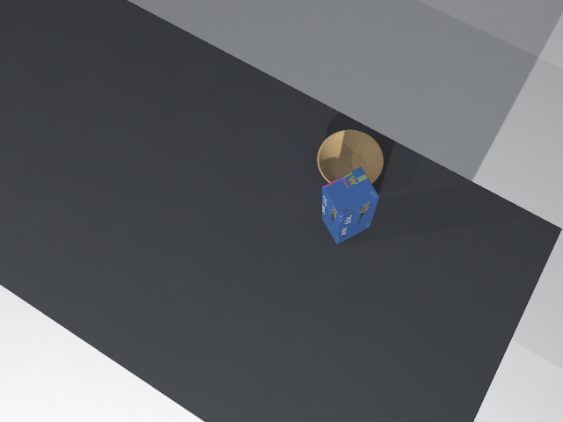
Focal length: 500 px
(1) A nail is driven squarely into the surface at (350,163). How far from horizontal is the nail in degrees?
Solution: Roughly 90°
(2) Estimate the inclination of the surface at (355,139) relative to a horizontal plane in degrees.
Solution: Roughly 58°
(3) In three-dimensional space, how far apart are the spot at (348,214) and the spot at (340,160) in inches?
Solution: Roughly 8 inches
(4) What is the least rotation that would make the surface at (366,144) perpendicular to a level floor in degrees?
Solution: Roughly 32°
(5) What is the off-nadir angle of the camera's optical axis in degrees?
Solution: Roughly 19°
